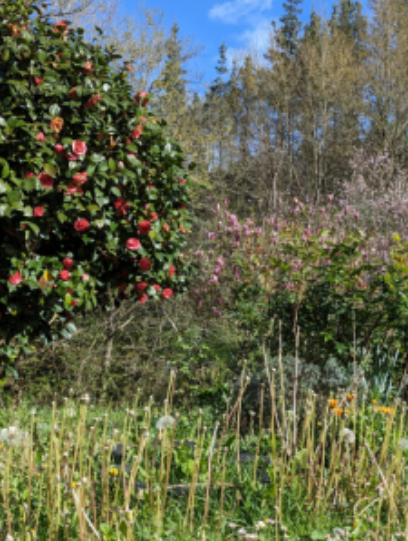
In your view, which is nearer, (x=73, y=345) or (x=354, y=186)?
(x=73, y=345)

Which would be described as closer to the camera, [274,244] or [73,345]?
[73,345]

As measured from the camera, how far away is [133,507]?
8.78ft

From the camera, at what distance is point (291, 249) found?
7.11m

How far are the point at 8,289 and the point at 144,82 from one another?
26.7ft

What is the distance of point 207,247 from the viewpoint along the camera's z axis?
9.70m

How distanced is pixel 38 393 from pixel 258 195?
1423cm

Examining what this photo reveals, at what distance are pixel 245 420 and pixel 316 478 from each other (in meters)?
2.25

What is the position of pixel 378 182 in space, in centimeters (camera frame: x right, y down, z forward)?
(450, -225, 1655)

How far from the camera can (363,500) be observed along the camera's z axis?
8.10 ft

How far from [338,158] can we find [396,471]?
19.8 meters

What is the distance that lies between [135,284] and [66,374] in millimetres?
2543

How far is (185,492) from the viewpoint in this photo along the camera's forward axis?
295 cm

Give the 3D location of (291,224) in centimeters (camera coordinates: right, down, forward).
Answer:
(126, -65, 930)

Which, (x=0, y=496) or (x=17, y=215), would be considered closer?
(x=0, y=496)

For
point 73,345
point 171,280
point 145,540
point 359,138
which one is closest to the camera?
point 145,540

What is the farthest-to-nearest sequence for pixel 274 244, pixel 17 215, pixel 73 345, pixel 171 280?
pixel 274 244, pixel 73 345, pixel 171 280, pixel 17 215

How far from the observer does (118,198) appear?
447cm

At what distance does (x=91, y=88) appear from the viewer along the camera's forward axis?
4281 millimetres

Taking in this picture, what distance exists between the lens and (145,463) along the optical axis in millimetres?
3067

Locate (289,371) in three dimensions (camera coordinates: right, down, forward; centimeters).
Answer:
(68, 80, 503)

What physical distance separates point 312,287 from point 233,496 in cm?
322

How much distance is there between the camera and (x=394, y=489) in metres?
2.06
